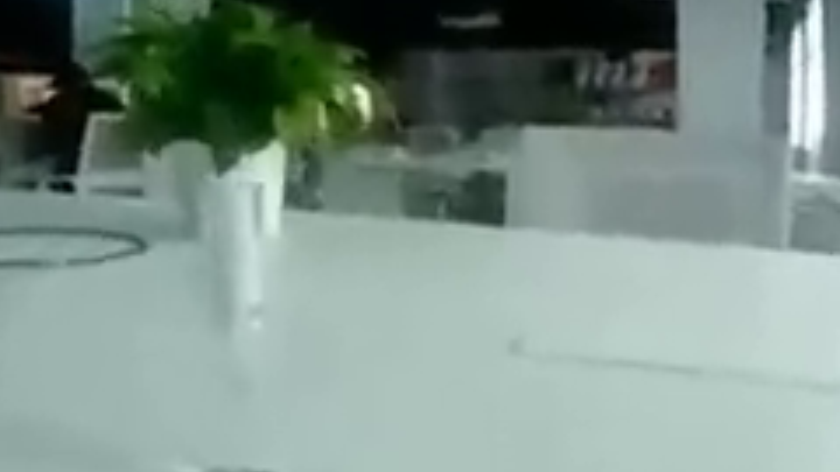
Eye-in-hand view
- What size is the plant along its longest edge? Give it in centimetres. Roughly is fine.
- 28 cm
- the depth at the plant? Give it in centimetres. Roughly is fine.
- 84 cm
